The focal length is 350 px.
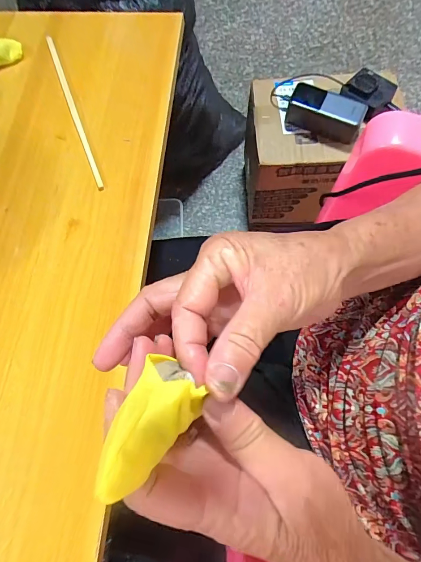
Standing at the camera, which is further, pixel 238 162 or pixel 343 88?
pixel 238 162

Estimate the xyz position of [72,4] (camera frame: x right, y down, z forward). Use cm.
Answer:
(-19.0, -37.9, 48.6)

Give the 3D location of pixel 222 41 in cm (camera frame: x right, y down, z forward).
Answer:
(4.1, -79.5, 117.3)

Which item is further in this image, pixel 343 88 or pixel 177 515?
pixel 343 88

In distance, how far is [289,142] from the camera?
0.661m

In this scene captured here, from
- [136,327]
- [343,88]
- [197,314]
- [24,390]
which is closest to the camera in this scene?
[197,314]

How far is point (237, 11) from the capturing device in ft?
4.068

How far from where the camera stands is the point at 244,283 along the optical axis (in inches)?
7.50

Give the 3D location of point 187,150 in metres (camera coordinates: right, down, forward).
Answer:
(-0.056, -0.322, 0.873)

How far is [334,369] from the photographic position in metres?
0.308

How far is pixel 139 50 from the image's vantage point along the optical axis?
1.391 ft

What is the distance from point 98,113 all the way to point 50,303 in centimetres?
21.3

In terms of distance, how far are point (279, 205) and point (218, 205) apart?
0.198 m

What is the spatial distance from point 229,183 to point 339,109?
1.249ft

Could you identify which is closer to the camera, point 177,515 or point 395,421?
point 177,515

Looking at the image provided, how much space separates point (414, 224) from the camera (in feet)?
0.793

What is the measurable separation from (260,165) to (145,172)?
35.4 centimetres

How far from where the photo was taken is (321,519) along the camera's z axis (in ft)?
0.507

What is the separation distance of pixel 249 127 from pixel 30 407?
2.907 ft

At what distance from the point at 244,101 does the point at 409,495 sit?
1077 millimetres

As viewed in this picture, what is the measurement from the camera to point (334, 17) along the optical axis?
1161mm

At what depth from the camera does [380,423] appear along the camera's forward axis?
0.260 metres

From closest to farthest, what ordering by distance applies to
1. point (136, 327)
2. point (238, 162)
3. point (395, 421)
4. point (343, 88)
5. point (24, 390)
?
point (136, 327) → point (395, 421) → point (24, 390) → point (343, 88) → point (238, 162)
